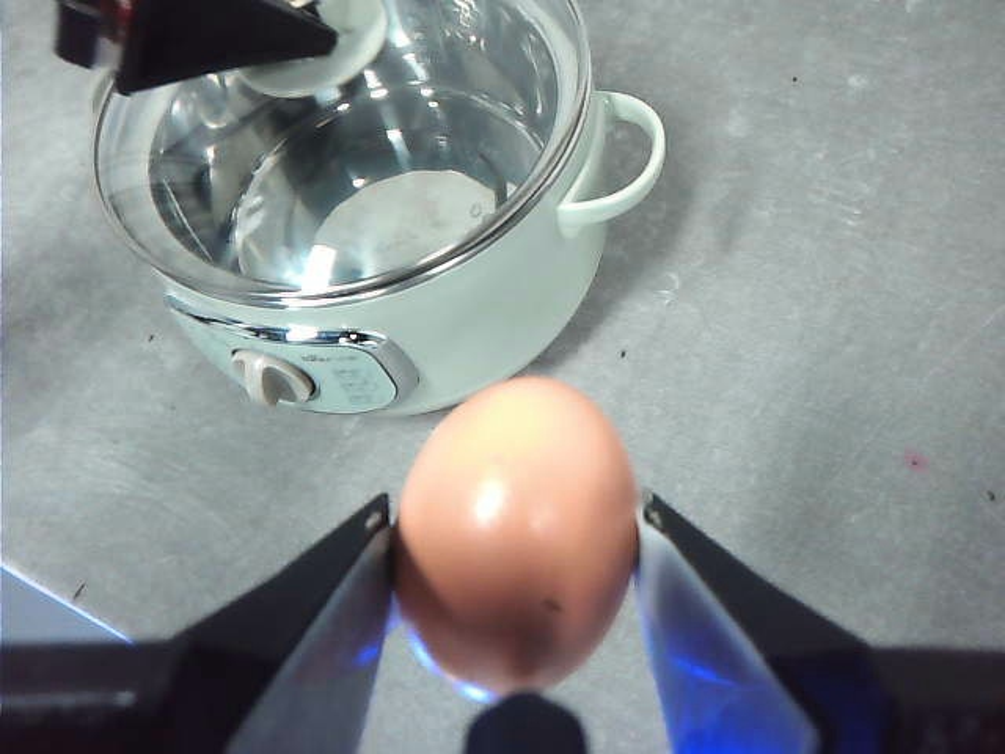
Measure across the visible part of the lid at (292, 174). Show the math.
Actual span ≈ 22.3 cm
Edge pixels: (128, 236), (587, 65)
Span in pixels = sqrt((587 - 128)^2 + (236 - 65)^2) = 490 px
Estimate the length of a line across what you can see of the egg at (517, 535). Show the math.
Actual span ≈ 4.0 cm
Edge pixels: (396, 535), (636, 535)
Span in pixels = 636 - 396 = 240 px
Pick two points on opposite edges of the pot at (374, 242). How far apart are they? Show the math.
Actual span ≈ 23.3 cm
Edge pixels: (163, 283), (660, 125)
Span in pixels = sqrt((660 - 163)^2 + (283 - 125)^2) = 522 px
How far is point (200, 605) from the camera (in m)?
0.377
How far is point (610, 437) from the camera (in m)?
0.121
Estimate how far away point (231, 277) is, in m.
0.307
